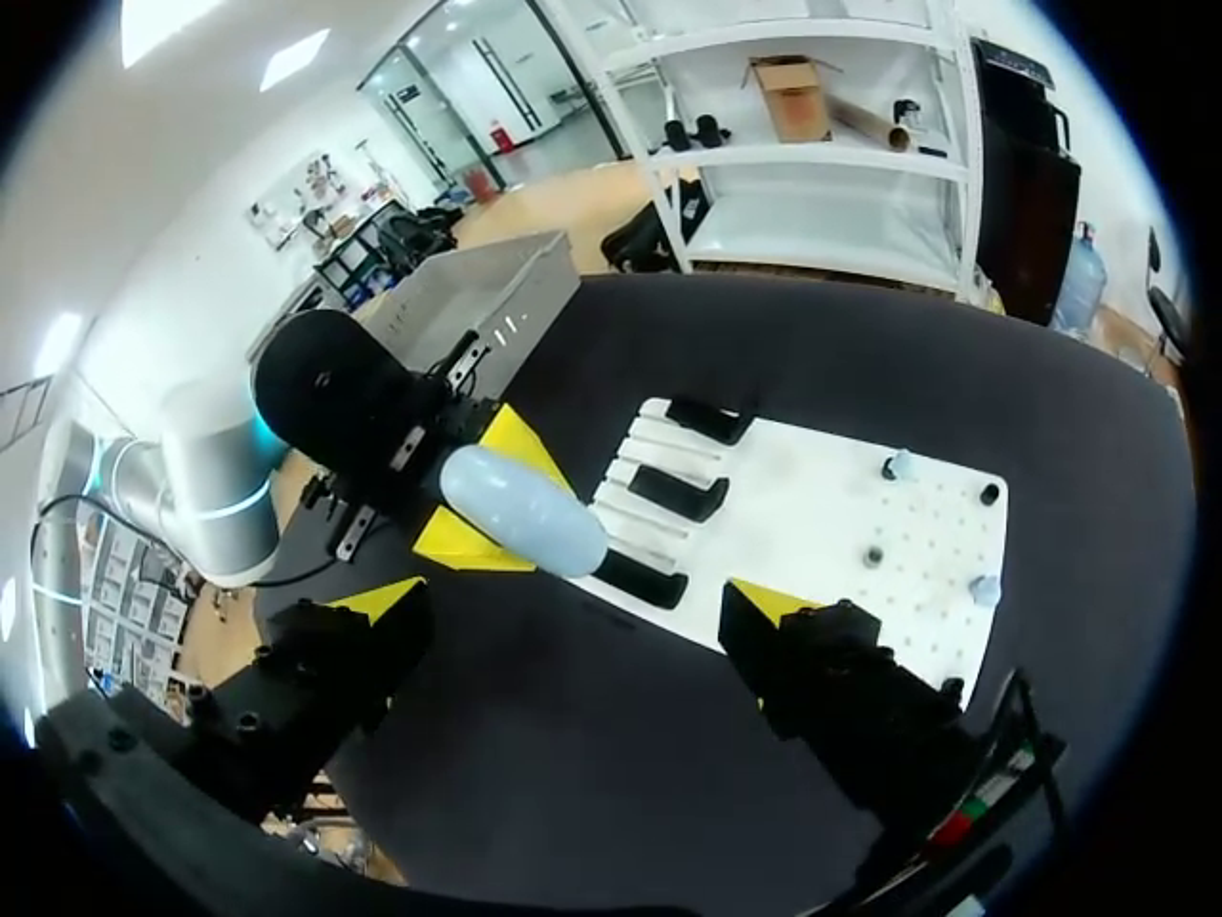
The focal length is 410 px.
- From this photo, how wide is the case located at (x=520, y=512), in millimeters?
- In reality, the case located at (x=520, y=512) is 24 mm wide.
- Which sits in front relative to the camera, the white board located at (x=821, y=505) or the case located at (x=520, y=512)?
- Between the white board located at (x=821, y=505) and the case located at (x=520, y=512), the one closer to the camera is the case.
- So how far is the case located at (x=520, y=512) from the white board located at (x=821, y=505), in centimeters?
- The actual distance between the case located at (x=520, y=512) and the white board located at (x=821, y=505) is close to 20 cm.
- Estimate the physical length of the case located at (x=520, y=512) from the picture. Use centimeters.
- The real-world length of the case located at (x=520, y=512) comes to approximately 6 cm.
